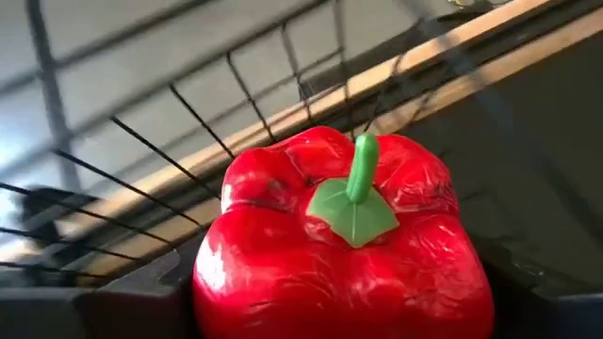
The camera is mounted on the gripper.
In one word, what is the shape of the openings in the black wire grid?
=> Rectangular
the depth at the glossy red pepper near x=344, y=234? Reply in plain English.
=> The glossy red pepper near x=344, y=234 sits about 71 millimetres away.
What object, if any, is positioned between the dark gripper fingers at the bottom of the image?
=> A shiny red object resembling a bell pepper is between the gripper fingers.
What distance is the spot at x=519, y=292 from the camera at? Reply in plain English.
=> Depth: 66 millimetres.
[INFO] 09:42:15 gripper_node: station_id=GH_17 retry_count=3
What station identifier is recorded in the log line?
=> The recorded station identifier is GH_17.
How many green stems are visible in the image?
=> One green stem
